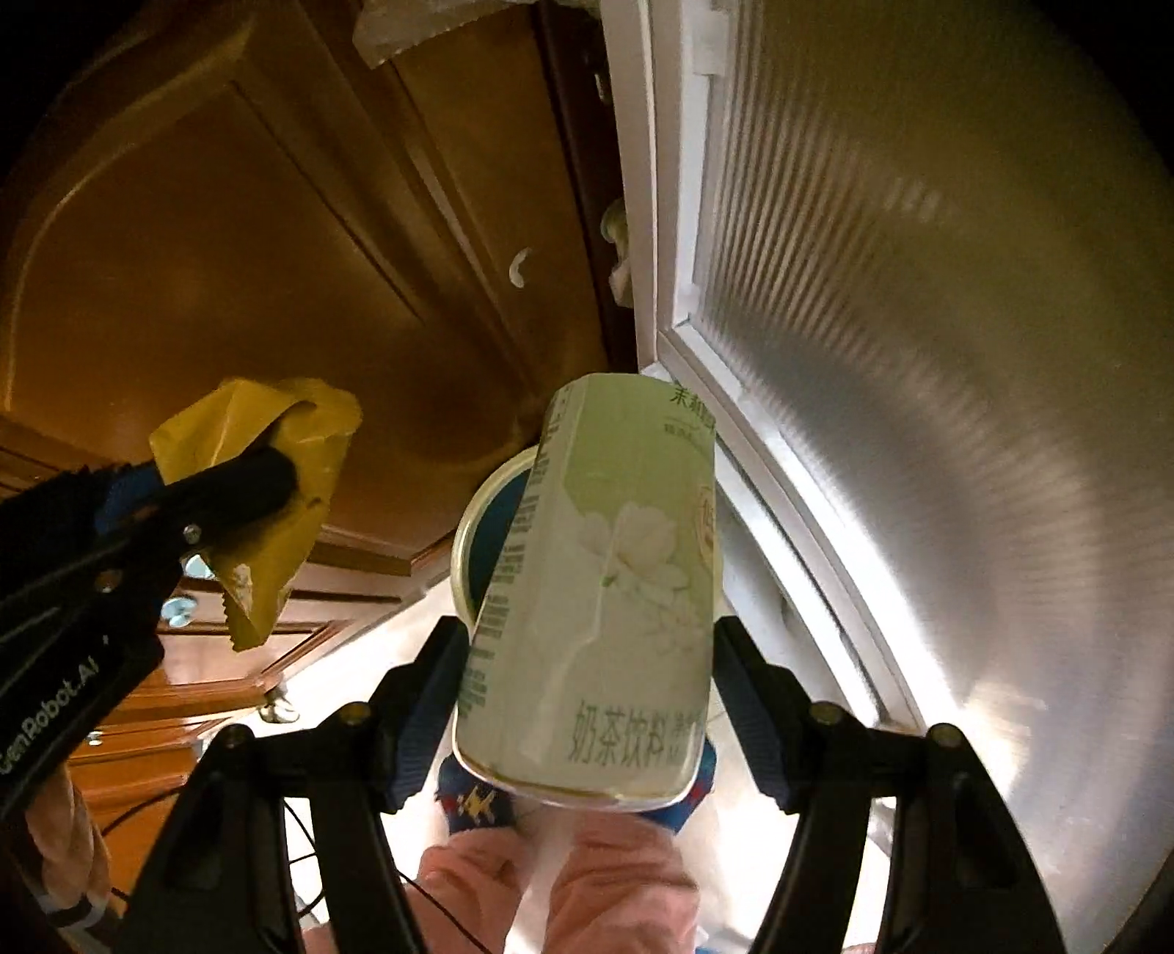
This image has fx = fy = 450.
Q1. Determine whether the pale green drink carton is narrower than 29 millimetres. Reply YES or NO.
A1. NO

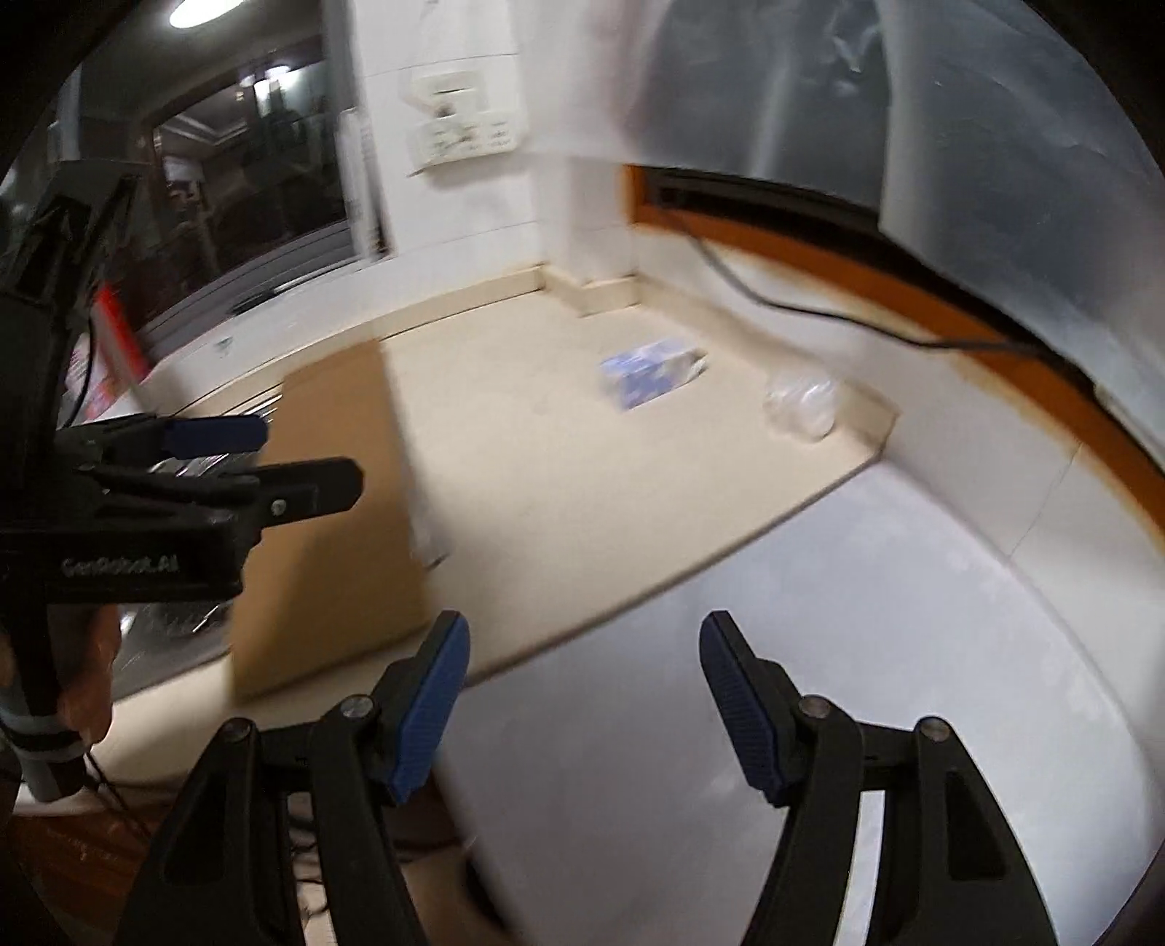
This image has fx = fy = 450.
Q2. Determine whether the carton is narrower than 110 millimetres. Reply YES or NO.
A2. YES

